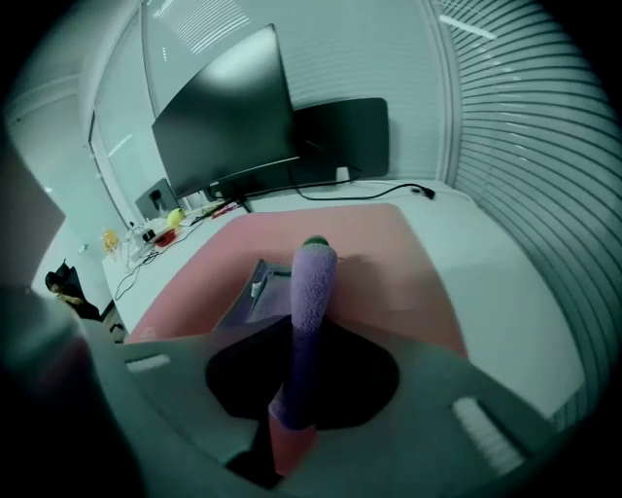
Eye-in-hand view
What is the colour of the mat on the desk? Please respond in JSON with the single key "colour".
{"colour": "pink"}

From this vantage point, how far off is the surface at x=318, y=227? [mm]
291 mm.

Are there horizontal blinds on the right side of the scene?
Yes, there are horizontal blinds on the right side.

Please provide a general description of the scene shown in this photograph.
The photograph is a wide-angle view of a white desk in what appears to be an office, with a dark monitor and various small items and cables towards the back and left. A pinkish mat covers part of the desk, and a folded greyish-purple cloth lies on it behind an upright, fuzzy purple object near the gripper. Glass panels and horizontal blinds surround the desk.

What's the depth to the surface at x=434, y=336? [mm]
102 mm.

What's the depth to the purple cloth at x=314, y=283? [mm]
98 mm.

